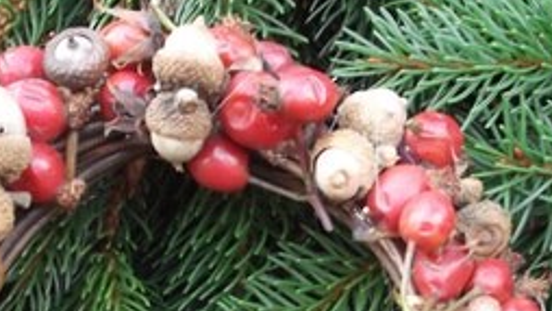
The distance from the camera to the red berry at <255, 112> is thirty-nine centimetres.
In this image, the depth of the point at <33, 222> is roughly forty centimetres.
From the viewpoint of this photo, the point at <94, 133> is forty centimetres away.
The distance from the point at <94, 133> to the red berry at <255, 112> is four centimetres.
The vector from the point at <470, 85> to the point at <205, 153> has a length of six centimetres.
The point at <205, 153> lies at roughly forty centimetres from the camera.
